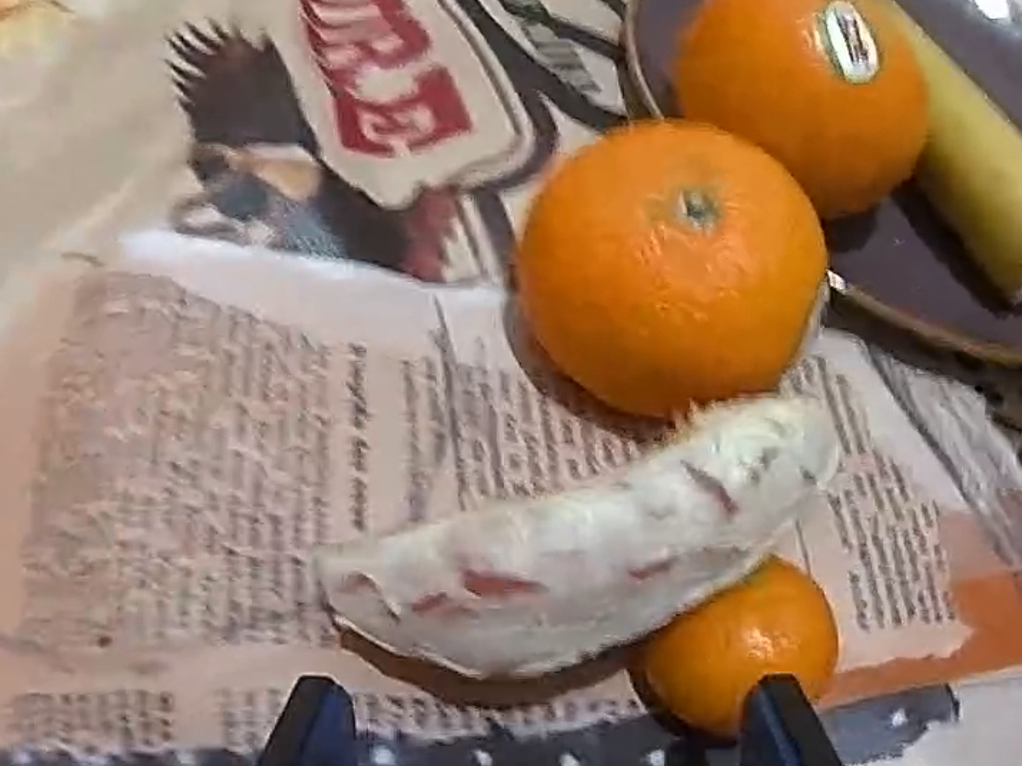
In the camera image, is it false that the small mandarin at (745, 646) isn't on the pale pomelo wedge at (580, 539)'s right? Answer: yes
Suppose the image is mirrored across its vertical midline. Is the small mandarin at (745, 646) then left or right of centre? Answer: left
